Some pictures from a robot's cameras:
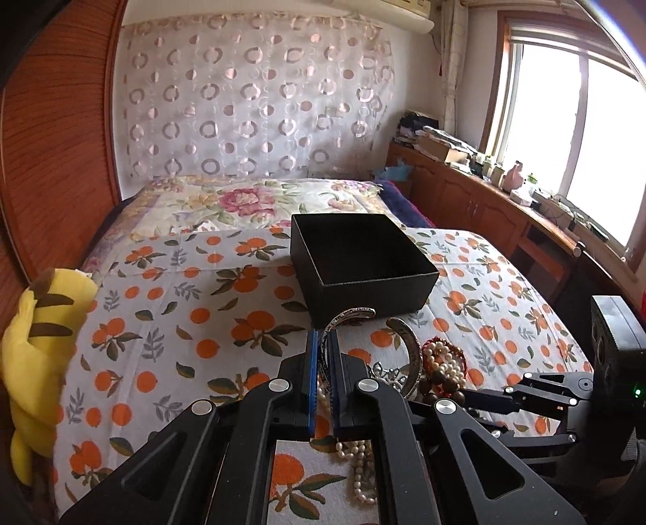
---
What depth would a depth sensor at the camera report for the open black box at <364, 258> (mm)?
320
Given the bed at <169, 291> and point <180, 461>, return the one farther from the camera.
bed at <169, 291>
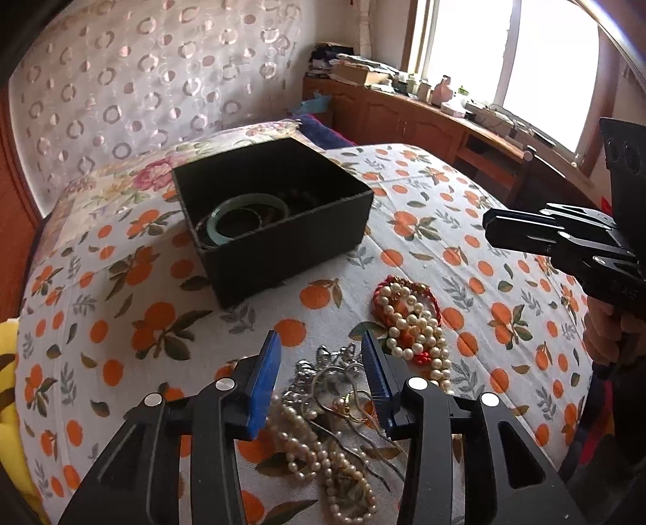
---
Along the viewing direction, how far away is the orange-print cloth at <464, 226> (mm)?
257
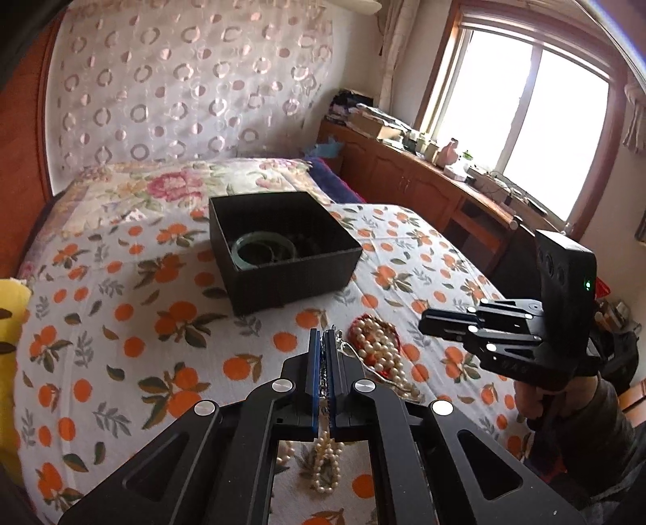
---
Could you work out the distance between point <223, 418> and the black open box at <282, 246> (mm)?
227
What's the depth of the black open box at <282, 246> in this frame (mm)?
280
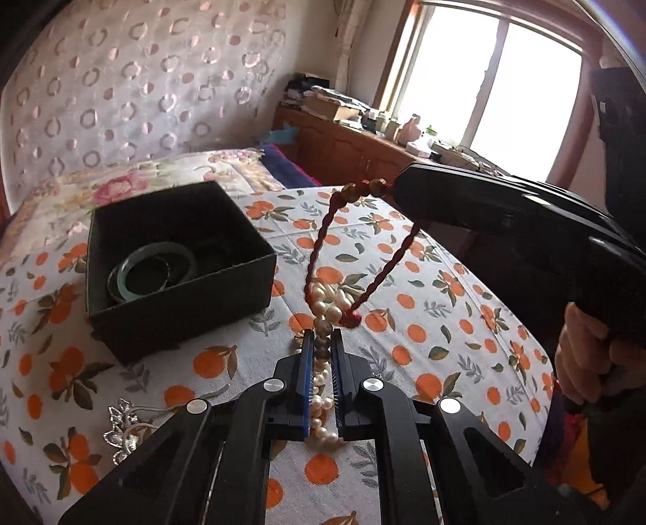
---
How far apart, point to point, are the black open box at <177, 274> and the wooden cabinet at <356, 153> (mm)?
1501
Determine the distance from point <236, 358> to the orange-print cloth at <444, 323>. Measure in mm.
202
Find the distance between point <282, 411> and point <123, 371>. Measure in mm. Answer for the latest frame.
132
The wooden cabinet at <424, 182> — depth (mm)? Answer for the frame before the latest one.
1346
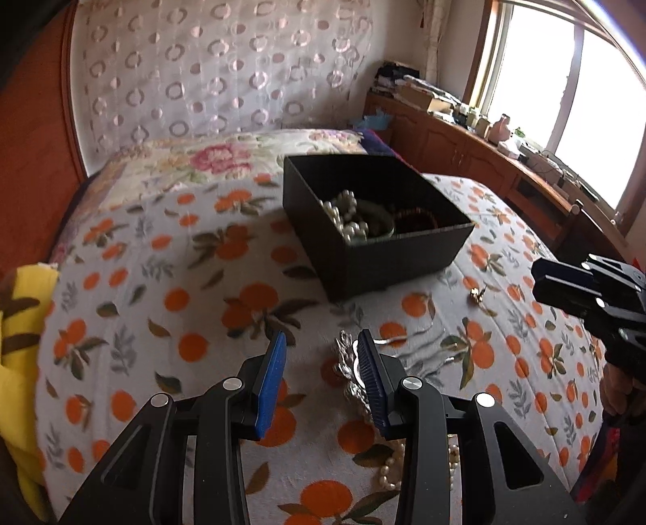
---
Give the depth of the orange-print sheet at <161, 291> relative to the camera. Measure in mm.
160
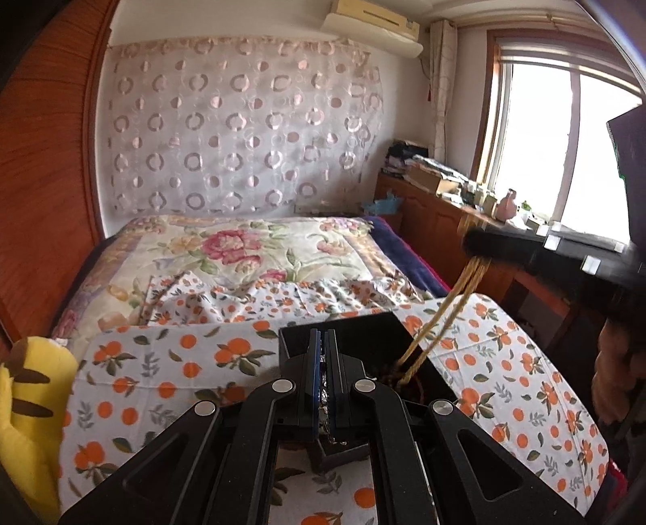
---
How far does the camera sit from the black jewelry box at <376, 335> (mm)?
263
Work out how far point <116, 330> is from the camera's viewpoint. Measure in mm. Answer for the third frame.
161
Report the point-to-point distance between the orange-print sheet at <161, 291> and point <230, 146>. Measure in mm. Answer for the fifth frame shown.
1038
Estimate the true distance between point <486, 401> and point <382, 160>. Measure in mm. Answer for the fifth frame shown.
243
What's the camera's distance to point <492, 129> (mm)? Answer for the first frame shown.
1362
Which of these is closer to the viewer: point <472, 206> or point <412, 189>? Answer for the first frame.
point <472, 206>
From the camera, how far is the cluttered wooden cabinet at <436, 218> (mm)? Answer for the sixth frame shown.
1566
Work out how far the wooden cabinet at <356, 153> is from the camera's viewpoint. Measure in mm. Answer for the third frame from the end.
1427
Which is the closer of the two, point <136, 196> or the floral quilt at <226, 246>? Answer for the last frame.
floral quilt at <226, 246>
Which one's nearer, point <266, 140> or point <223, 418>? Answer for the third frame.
point <223, 418>
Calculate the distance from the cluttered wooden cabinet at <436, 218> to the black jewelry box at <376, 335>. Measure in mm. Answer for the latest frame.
1564
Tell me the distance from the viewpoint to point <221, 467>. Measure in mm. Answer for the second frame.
44
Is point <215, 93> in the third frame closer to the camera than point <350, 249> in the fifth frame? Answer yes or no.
no
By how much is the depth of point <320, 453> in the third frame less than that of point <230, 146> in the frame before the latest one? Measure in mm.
823
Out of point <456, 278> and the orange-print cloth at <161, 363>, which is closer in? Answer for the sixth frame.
orange-print cloth at <161, 363>
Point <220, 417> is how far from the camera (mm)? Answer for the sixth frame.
62
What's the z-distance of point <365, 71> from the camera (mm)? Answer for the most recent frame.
1532
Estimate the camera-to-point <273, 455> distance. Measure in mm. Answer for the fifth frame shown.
105
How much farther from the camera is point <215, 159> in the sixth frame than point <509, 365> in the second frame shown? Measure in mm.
1475
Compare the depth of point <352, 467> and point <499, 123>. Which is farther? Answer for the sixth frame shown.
point <499, 123>
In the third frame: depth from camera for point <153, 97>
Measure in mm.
1136
